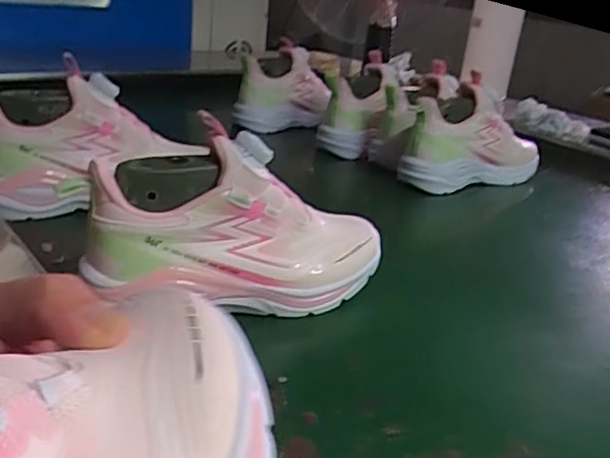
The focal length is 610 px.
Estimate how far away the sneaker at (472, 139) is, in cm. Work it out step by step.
Edges: (400, 157), (540, 156)
True span across the view ≈ 18.2 cm
Span in pixels = √((540 − 400)² + (157 − 156)²) = 140 px
Distance from the camera = focal length × true span ÷ span in pixels = 610 × 18.2 ÷ 140 = 79.3 cm
